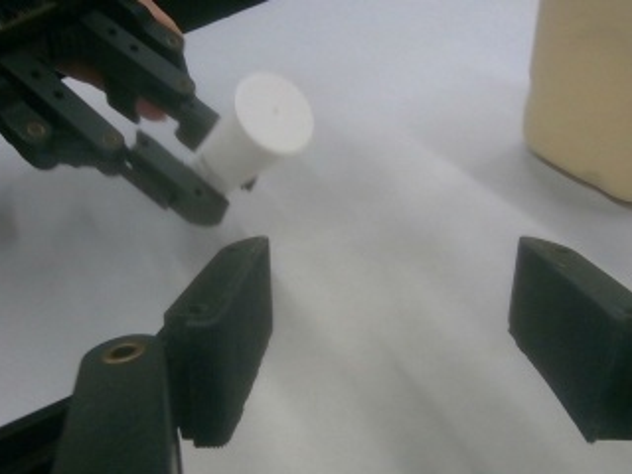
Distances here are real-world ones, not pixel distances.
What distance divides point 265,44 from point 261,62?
0.033 m

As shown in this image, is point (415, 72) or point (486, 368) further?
point (415, 72)

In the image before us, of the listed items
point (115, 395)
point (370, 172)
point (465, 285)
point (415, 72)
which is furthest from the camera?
point (415, 72)

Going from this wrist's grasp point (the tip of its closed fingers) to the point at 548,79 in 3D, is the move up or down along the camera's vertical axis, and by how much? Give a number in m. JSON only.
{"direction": "up", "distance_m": 0.077}

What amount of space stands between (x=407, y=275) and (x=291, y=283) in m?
0.055

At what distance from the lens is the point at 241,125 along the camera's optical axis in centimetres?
13.3

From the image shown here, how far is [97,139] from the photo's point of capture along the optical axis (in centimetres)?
16.2

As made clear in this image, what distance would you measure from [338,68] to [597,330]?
30.7cm

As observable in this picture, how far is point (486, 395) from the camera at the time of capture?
5.90 inches

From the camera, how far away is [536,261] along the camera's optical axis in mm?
85

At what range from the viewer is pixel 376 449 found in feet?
0.485

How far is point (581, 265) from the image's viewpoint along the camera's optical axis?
7.8cm

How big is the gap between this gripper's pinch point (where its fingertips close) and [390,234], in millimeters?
101

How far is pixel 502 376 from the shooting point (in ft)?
0.502

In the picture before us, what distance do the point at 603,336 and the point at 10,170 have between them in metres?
0.378

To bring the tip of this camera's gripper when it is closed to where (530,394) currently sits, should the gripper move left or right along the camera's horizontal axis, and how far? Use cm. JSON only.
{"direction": "right", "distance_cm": 5.7}

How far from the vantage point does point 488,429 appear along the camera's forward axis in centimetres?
14.3

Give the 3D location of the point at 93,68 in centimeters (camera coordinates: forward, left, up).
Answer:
(19.6, 9.6, 7.4)

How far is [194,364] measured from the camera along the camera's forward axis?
6.9 centimetres

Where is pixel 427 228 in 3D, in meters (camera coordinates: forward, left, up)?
(0.208, -0.055, 0.004)

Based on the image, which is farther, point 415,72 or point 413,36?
point 413,36

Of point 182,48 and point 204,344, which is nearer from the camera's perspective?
point 204,344

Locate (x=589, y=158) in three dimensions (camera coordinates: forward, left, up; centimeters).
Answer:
(18.8, -12.7, 3.6)

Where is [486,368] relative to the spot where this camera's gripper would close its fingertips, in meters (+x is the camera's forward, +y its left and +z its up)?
(0.045, -0.045, -0.043)

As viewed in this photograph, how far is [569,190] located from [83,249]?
0.263m

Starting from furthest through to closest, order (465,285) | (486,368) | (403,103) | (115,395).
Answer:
(403,103)
(465,285)
(486,368)
(115,395)

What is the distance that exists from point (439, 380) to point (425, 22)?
0.313m
